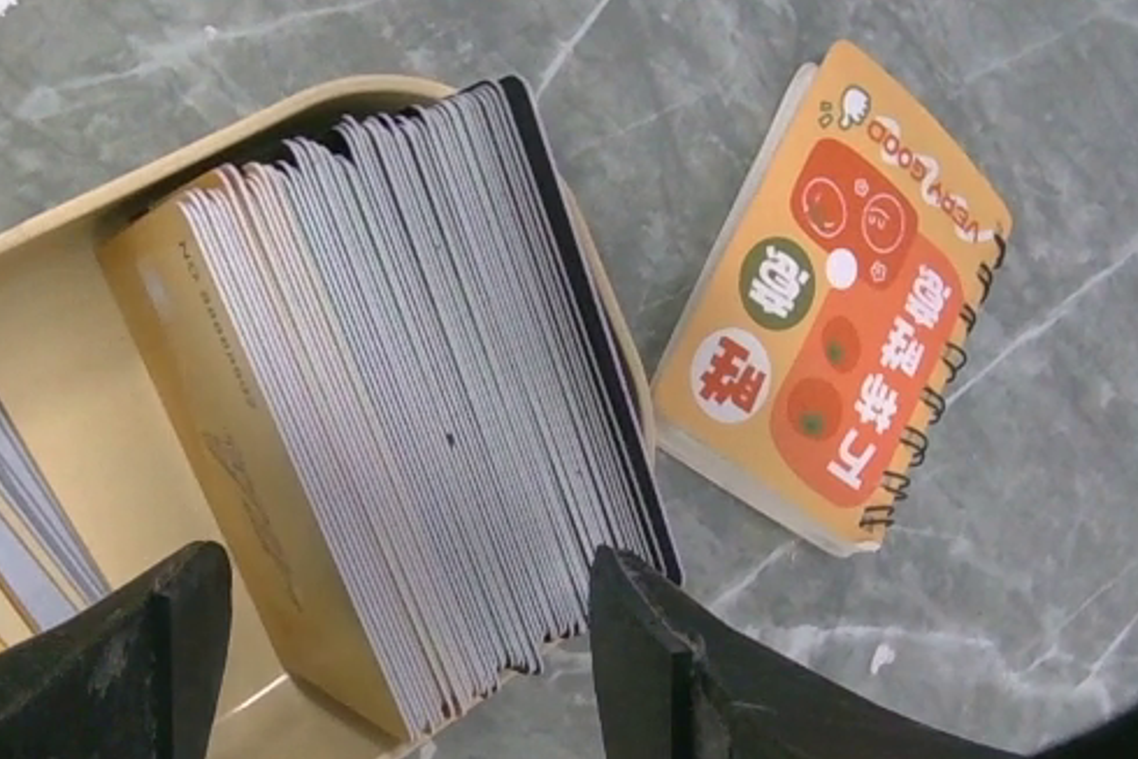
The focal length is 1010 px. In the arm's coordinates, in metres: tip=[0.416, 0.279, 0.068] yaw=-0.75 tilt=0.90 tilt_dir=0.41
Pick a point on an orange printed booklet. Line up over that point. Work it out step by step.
Orange printed booklet: at (814, 360)
Going straight down, the gripper lands at: (406, 569)
Offset right in the image ≈ 0.130 m
Offset up in the image ≈ 0.032 m
Image right, in the arm's axes = (cos(yaw), sin(yaw)) = (cos(-0.75), sin(-0.75)) = (0.732, -0.682)
Image up, in the arm's axes = (-sin(yaw), cos(yaw)) = (0.682, 0.732)
Move = offset right · image right + offset up · image up = 0.130 · (0.732, -0.682) + 0.032 · (0.682, 0.732) = (0.117, -0.065) m
New position = tip + move = (0.416, 0.279) + (0.117, -0.065) = (0.533, 0.214) m
Length of the move = √(0.117² + (-0.065)²) = 0.134 m
Lined up before moving (within 0.02 m)? 0.134 ≥ 0.02, so no
